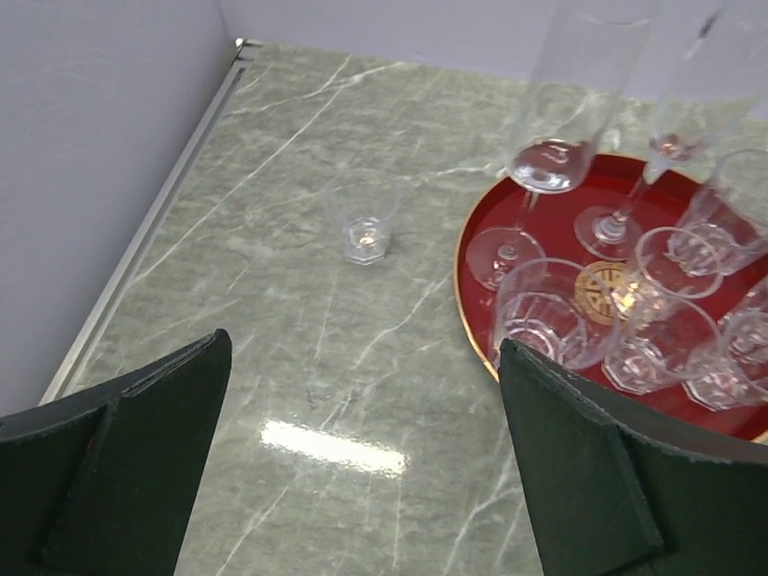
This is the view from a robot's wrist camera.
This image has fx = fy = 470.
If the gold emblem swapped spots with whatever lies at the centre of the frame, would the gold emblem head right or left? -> Left
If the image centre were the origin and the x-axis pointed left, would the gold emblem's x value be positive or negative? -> Negative
